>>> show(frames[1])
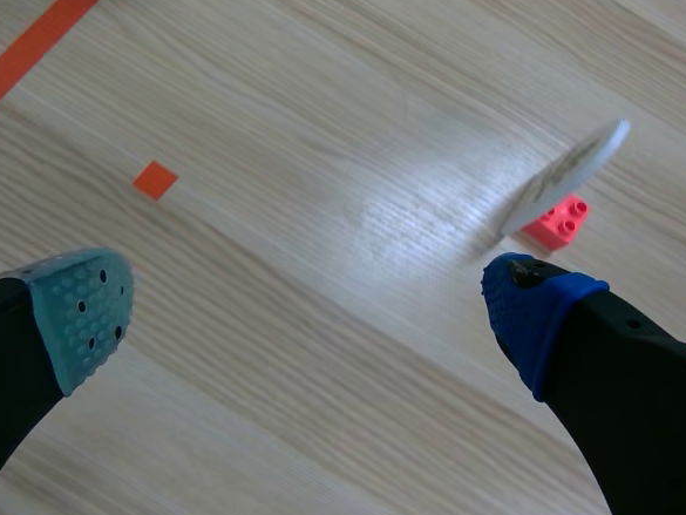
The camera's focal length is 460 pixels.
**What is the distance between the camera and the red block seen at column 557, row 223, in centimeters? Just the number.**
28.9

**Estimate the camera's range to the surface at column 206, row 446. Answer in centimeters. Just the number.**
25.2

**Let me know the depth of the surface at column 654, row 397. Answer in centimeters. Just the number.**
6.7

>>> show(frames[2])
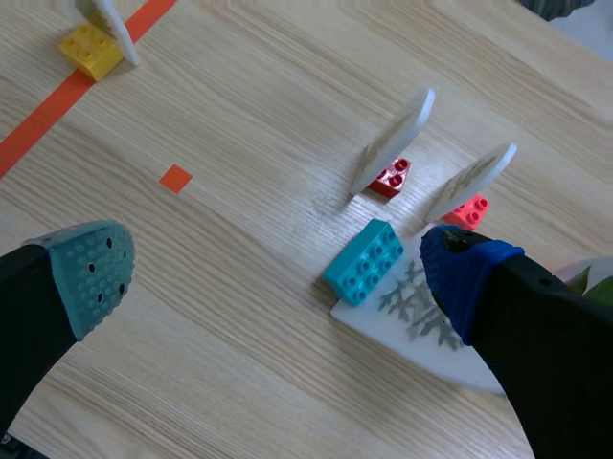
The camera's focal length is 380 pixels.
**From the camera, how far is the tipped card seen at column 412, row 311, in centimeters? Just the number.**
26.1

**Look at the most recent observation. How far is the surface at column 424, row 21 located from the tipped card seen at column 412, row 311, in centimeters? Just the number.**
32.0

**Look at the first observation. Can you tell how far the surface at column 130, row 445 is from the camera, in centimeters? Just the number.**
24.7

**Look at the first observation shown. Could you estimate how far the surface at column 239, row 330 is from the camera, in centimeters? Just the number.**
26.8

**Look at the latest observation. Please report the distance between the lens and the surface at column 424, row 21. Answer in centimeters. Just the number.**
40.3

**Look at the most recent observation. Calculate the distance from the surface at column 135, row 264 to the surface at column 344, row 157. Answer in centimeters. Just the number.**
19.9

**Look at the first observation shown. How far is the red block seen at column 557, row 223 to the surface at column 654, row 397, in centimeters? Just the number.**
24.3

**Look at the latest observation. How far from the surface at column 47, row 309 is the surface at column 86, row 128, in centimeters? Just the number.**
27.9

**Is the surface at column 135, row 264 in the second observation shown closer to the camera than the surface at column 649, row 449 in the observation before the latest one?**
no

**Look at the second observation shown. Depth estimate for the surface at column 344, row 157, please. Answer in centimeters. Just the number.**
34.6

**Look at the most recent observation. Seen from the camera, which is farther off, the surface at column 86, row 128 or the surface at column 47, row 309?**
surface at column 86, row 128

